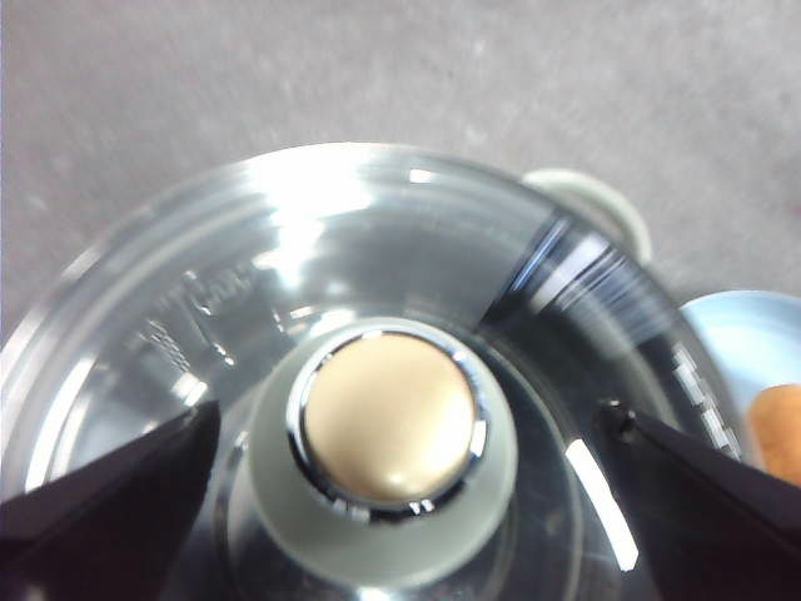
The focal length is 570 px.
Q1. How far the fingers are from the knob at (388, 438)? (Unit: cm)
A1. 0.8 cm.

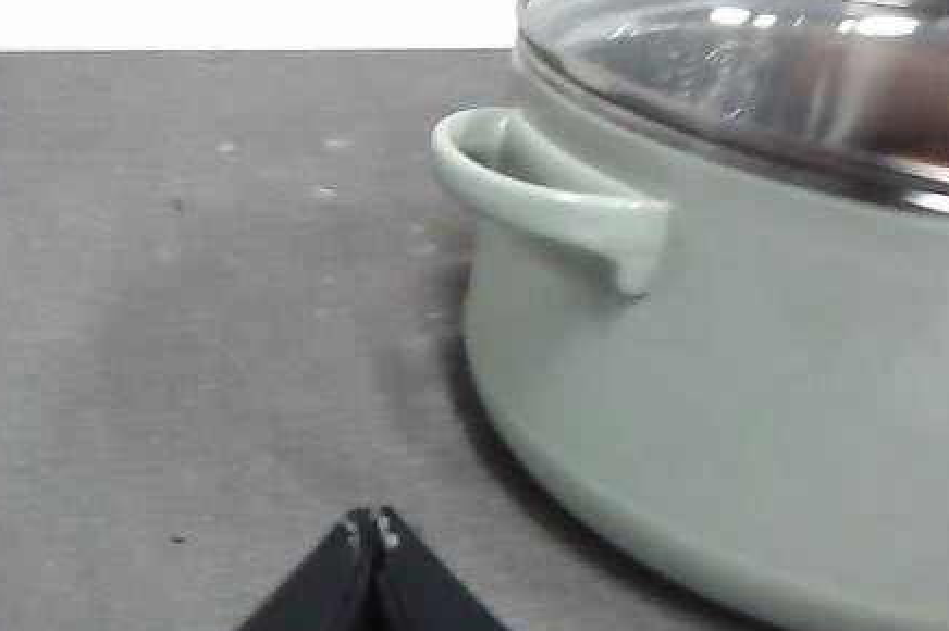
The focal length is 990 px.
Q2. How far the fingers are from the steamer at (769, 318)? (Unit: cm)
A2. 13.1 cm.

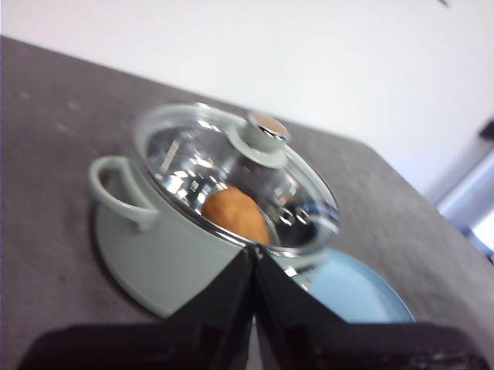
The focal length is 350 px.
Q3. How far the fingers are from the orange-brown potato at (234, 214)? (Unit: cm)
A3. 23.7 cm.

